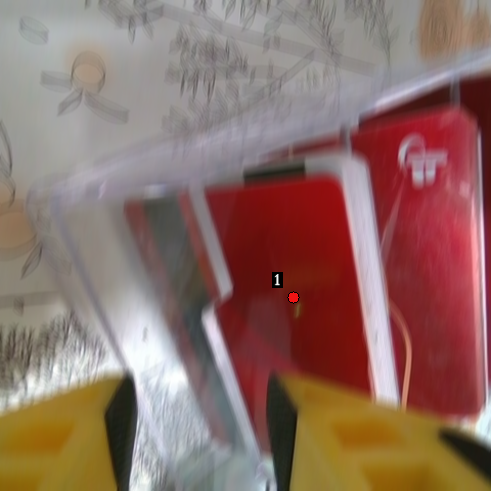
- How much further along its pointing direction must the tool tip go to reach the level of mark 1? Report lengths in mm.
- 5 mm
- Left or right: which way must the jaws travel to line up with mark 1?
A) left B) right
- B)
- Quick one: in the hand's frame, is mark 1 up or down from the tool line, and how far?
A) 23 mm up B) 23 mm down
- A)
